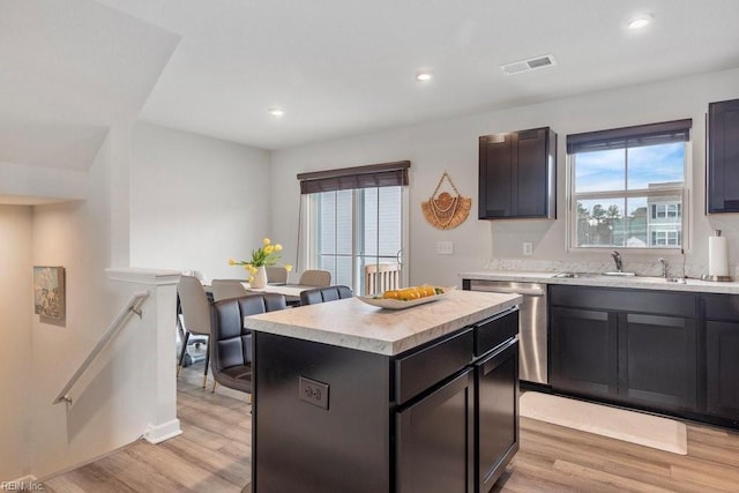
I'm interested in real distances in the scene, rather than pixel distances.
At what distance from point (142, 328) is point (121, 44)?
187 centimetres

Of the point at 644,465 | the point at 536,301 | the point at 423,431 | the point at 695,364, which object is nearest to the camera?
the point at 423,431

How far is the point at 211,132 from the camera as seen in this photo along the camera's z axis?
16.9ft

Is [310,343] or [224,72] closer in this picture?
[310,343]

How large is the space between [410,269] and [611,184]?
2.13 m

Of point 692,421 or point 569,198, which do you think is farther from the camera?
point 569,198

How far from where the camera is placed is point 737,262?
326 centimetres

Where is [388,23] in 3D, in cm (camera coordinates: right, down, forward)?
(11, -133, 262)

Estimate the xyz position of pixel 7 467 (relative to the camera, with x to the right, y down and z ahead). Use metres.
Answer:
(-3.57, 2.17, 4.31)

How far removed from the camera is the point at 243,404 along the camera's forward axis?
334 centimetres

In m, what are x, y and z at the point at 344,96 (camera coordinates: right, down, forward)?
(-0.22, -1.35, 3.92)

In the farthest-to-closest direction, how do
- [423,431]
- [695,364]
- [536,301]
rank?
1. [536,301]
2. [695,364]
3. [423,431]

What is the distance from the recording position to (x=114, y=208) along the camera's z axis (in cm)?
337

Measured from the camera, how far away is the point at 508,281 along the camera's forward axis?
12.0ft

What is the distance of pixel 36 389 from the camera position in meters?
4.42

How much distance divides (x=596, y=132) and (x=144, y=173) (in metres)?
4.48

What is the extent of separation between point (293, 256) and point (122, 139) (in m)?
2.85

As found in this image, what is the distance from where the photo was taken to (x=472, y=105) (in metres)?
4.16

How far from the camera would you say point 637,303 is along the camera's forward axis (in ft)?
10.2

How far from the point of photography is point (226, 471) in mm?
2354

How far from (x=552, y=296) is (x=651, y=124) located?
63.7 inches

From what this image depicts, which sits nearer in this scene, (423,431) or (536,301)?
(423,431)

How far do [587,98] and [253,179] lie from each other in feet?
13.4
